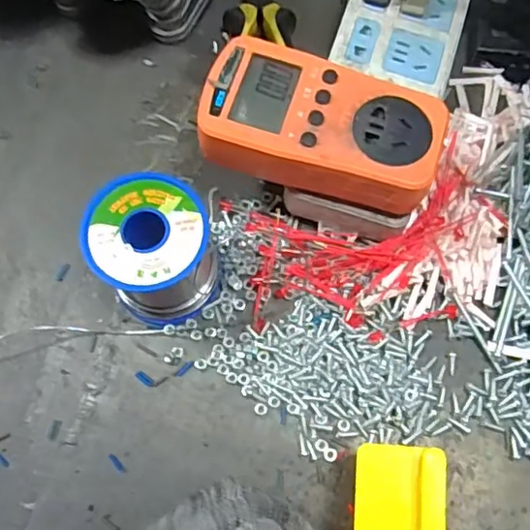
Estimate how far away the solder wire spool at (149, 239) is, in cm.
32.9
